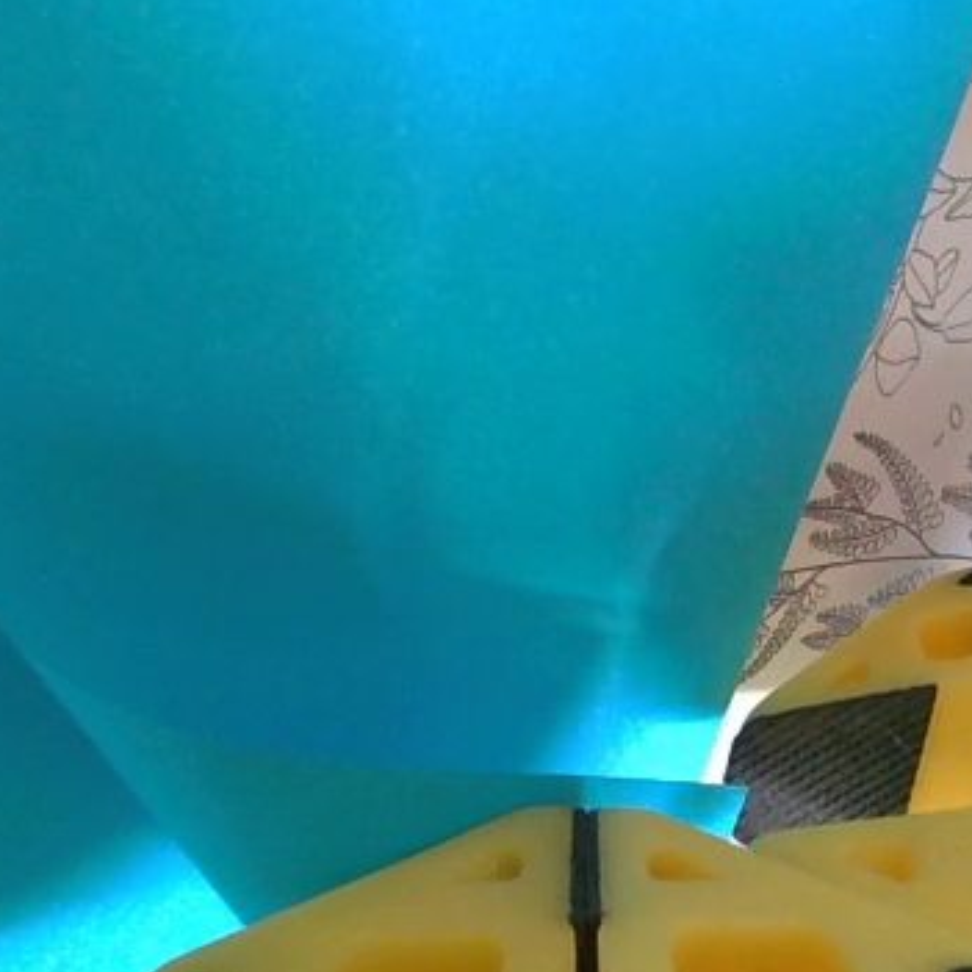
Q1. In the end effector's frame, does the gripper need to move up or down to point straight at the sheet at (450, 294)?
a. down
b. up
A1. b.

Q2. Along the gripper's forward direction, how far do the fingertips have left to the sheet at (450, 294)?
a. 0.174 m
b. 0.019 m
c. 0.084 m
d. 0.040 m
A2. b.

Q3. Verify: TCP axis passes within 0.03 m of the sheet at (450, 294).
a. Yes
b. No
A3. b.

